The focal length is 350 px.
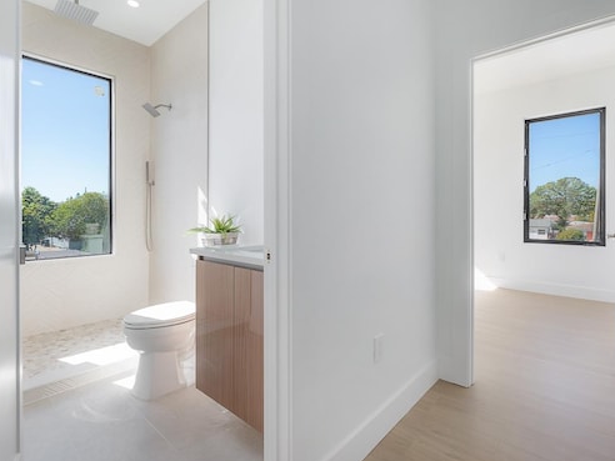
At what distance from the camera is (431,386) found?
2128 millimetres

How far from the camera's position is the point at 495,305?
399cm

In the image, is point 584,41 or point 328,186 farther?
point 584,41

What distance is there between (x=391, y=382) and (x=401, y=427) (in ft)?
0.73

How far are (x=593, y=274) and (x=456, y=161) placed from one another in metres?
3.42

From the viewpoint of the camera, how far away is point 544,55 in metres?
3.77

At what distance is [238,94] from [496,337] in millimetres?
2869

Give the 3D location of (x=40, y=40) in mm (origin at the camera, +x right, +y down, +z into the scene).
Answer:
(-2271, -1618, 2913)

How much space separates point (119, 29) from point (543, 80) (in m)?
5.01

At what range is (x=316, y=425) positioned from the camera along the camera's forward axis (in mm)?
1291

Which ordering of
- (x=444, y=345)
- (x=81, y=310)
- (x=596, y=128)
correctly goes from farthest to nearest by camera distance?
(x=596, y=128)
(x=81, y=310)
(x=444, y=345)

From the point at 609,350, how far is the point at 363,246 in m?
2.45

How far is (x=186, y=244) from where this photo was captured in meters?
3.11

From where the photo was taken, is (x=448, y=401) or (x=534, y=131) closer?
(x=448, y=401)

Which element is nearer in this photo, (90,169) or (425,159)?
(425,159)

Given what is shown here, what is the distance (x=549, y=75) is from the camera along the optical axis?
435 cm

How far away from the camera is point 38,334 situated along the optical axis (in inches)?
116

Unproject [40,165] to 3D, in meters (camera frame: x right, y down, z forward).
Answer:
(-2.33, -0.57, 3.01)

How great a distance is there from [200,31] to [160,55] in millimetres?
766

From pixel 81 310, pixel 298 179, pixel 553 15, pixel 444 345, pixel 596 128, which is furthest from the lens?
pixel 596 128

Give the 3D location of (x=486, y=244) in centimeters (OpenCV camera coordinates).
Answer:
(262, 20, 511)

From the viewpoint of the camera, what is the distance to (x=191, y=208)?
300cm

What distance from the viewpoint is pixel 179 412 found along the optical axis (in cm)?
186
